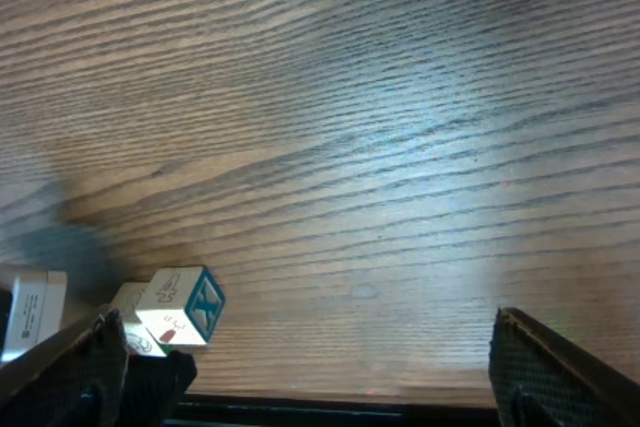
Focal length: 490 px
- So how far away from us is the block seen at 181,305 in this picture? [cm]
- Around 24.2 centimetres.
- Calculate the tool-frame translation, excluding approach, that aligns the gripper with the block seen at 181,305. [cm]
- Left: 6.3 centimetres, down: 9.8 centimetres.
